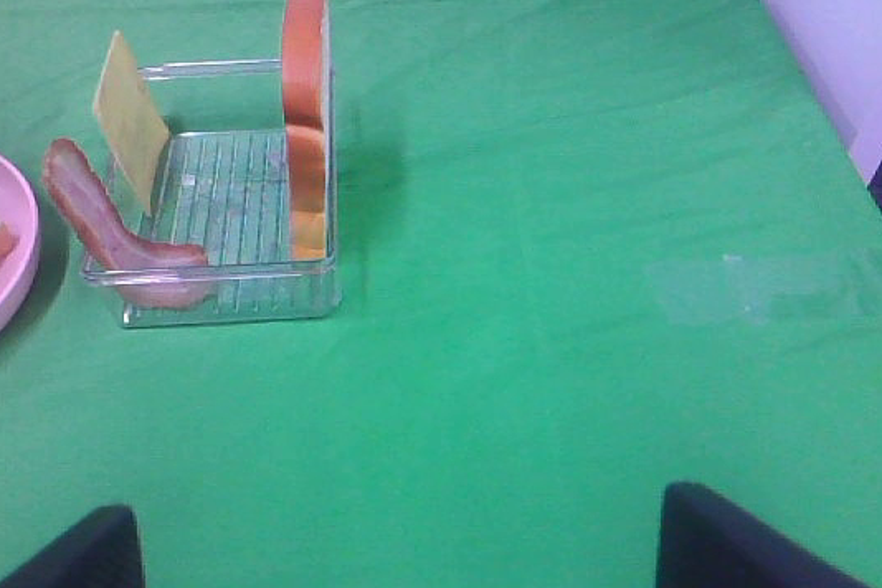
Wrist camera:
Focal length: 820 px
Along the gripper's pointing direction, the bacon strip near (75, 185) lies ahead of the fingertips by 0.327 meters.
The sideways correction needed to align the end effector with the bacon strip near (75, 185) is 0.153 meters left.
